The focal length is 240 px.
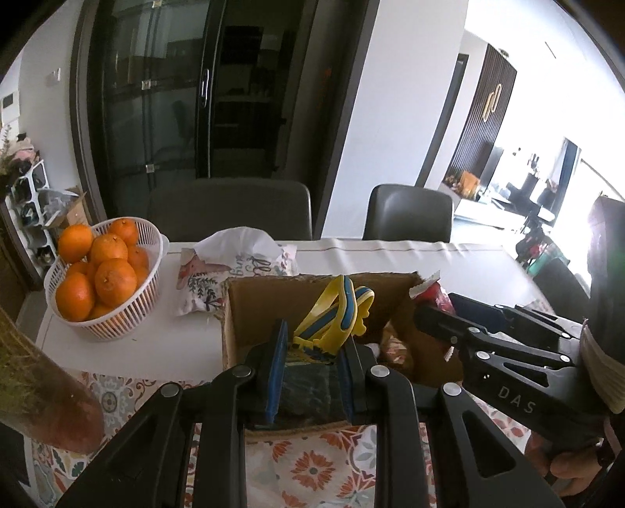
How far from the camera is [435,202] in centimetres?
68.6

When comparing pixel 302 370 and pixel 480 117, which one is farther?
pixel 480 117

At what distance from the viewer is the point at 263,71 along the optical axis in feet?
6.765

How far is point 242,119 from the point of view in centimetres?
246.1

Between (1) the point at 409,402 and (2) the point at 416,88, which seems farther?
(2) the point at 416,88

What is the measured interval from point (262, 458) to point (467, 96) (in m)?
3.205

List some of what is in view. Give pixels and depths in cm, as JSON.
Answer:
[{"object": "open cardboard box", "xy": [250, 309], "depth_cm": 26.3}, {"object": "floral tissue pack", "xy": [234, 270], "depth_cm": 35.7}]

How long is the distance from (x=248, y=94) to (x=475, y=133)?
2.741 meters

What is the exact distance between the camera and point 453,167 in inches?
91.08

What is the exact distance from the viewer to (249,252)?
371mm

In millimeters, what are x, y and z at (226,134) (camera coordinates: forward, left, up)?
(2519, 1026, 1616)

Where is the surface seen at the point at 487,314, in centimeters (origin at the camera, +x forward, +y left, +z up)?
(13.5, -12.8, -3.5)

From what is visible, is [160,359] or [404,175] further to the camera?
[404,175]

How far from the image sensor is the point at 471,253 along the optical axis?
66.7 centimetres

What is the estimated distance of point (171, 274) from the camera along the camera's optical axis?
399mm

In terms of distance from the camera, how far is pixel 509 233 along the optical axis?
2747 mm

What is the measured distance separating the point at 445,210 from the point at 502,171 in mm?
2973

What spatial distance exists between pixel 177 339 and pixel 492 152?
3492mm
